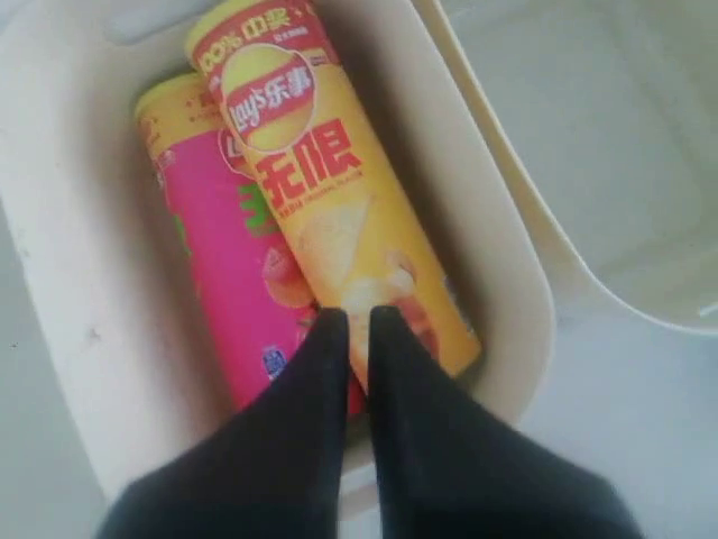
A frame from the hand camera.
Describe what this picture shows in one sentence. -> Two Lay's chip tubes, one yellow and one pink, lie side by side in a pale open bin, with another pale container to the right and dark gripper fingers at the bottom.
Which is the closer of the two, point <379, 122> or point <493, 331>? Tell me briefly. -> Of the two, point <379, 122> and point <493, 331>, the one nearest the camera is point <493, 331>.
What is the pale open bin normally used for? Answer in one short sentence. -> It is normally used for holding and storing things.
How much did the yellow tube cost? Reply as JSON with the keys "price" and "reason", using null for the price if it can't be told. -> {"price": null, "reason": "The photo does not show what the yellow tube cost."}
